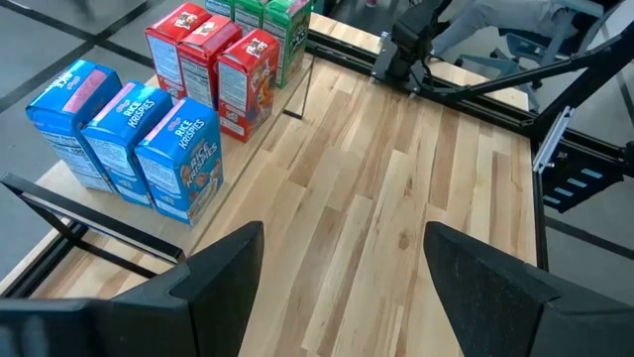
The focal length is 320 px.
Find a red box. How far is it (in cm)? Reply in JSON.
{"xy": [248, 62], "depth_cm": 34.6}
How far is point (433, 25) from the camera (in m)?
0.695
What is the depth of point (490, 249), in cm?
8.3
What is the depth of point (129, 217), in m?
0.355
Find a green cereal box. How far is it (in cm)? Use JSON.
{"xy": [278, 24], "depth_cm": 42.4}
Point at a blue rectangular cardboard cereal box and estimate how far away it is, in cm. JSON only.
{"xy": [140, 105], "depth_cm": 28.8}
